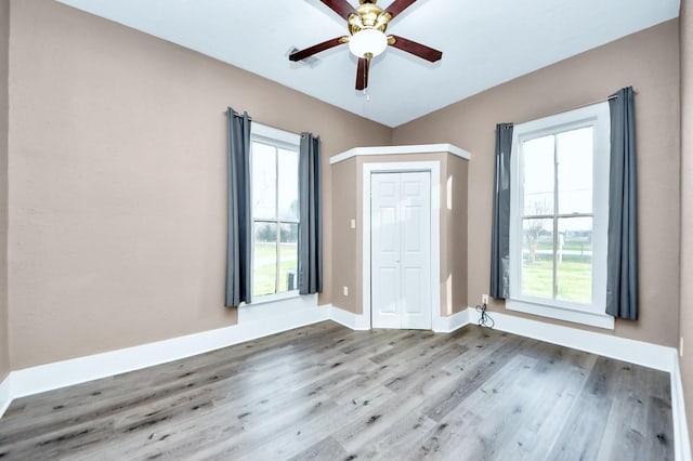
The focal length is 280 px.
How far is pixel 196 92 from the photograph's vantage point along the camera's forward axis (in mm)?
2934

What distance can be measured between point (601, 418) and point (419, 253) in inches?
83.3

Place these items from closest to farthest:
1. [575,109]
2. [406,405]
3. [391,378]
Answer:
[406,405] < [391,378] < [575,109]

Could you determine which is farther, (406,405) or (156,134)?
(156,134)

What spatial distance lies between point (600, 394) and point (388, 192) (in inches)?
107

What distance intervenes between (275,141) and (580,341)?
411cm

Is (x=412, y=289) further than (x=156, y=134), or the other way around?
(x=412, y=289)

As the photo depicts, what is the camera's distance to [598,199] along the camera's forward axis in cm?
283

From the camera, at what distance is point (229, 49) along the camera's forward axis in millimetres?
2916

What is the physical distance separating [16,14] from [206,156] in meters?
1.57

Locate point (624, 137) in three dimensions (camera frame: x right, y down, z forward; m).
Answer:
(2.61, -0.87, 2.62)

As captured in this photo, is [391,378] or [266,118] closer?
[391,378]

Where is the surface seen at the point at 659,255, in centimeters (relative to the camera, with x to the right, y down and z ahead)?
(282, 23, 250)

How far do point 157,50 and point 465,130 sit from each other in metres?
3.75

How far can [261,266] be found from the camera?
3.46m

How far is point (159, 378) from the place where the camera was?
238cm

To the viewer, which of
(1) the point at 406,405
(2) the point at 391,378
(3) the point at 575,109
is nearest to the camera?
(1) the point at 406,405

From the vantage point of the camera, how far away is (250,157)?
10.9ft

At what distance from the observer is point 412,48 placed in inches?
85.6

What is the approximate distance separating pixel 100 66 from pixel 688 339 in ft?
15.3

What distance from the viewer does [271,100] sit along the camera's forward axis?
137 inches

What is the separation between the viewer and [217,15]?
2477 mm

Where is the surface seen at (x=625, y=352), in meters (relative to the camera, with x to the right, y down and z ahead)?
(2.64, 1.16, 2.63)
